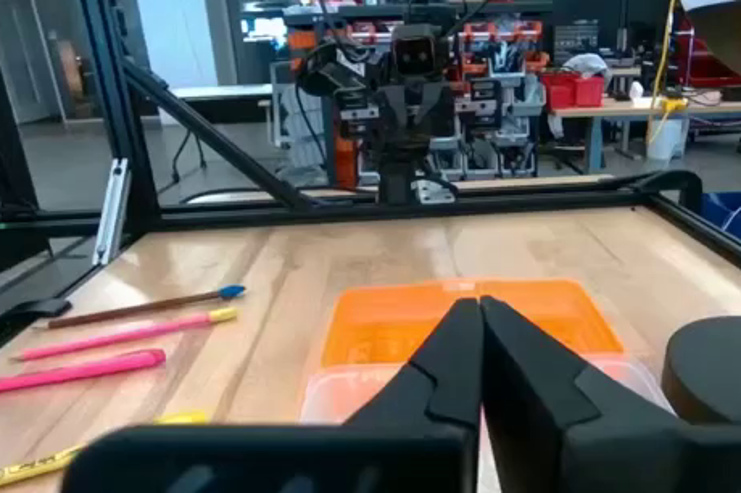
For a grab at the centre of this view, which way should the robot correct to get the pink pen @ (142, 360), left or right?
A. left B. right

A

If I rotate the picture 270 degrees clockwise, is the gripper below or above the pink pen @ (142, 360)?
A. below B. above

B

